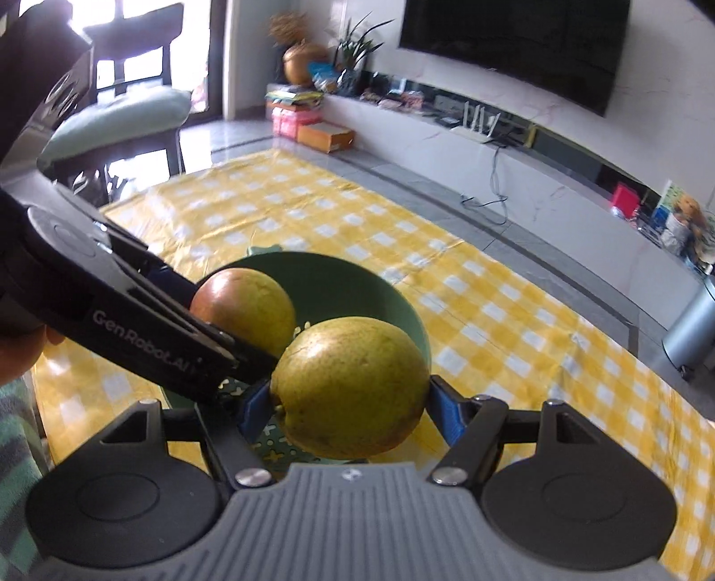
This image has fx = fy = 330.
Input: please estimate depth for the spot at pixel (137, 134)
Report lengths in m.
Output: 0.691
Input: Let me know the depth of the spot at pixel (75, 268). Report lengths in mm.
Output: 66
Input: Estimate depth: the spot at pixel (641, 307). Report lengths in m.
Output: 1.175
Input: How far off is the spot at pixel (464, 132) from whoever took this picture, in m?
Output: 1.515
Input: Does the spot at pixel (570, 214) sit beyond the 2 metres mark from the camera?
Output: No.
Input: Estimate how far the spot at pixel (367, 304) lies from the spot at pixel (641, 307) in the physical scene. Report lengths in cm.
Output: 164.2
